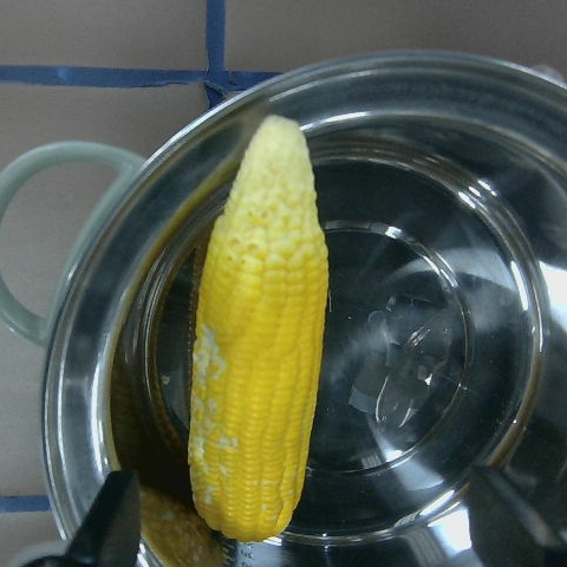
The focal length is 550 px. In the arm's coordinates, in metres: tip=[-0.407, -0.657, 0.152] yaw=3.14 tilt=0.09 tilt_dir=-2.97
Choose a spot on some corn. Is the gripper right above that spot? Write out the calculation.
Corn: pixel (262, 288)
Going straight down, the gripper lands at: (283, 435)
Offset right in the picture ≈ -0.008 m
Offset up in the picture ≈ 0.055 m
Picture right, in the arm's axes = (cos(yaw), sin(yaw)) = (cos(3.14), sin(3.14)) = (-1.000, 0.002)
Picture up, in the arm's axes = (-sin(yaw), cos(yaw)) = (-0.002, -1.000)
Move = offset right × picture right + offset up × picture up = -0.008 × (-1.000, 0.002) + 0.055 × (-0.002, -1.000) = (0.008, -0.055) m
New position = tip + move = (-0.407, -0.657) + (0.008, -0.055) = (-0.399, -0.712) m
Distance to move = √(0.008² + (-0.055)²) = 0.056 m
Lined up (within 0.02 m)? 0.056 ≥ 0.02, so no
